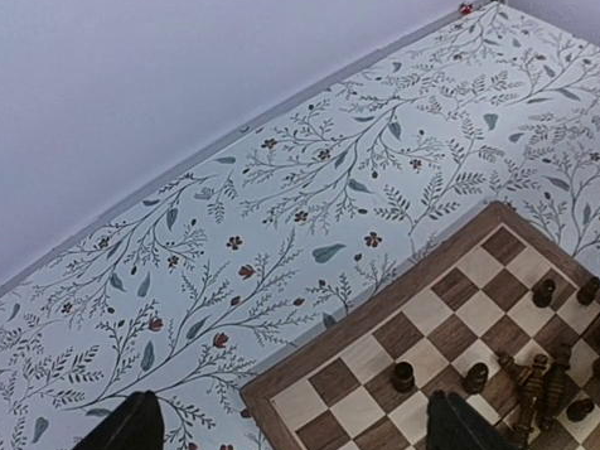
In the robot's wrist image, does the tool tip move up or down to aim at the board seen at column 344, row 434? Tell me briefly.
Down, in its own frame.
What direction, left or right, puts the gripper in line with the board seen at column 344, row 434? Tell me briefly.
Right for the board seen at column 344, row 434.
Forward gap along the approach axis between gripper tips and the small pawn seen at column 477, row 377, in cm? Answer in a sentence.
The small pawn seen at column 477, row 377 is 11.3 centimetres ahead.
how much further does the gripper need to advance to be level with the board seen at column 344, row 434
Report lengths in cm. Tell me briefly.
11.4 centimetres more.
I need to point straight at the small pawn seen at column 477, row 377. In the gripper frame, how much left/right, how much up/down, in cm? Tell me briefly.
The gripper should go 12.1 centimetres right and 12.7 centimetres down.
